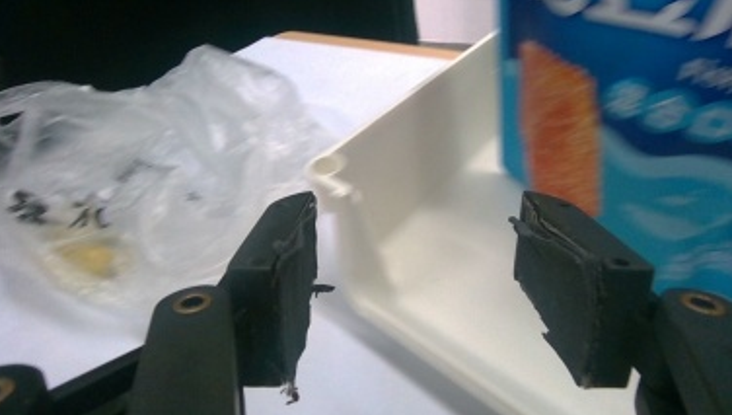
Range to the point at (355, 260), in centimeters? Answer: ~20.8cm
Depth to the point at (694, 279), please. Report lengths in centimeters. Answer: ~18.6cm
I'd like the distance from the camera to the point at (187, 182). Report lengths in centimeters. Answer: ~29.9cm
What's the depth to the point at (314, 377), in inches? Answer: ~8.6in
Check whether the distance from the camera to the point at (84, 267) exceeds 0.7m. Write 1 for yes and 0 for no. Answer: 0
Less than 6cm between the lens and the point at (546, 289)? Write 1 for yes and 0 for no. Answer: 0
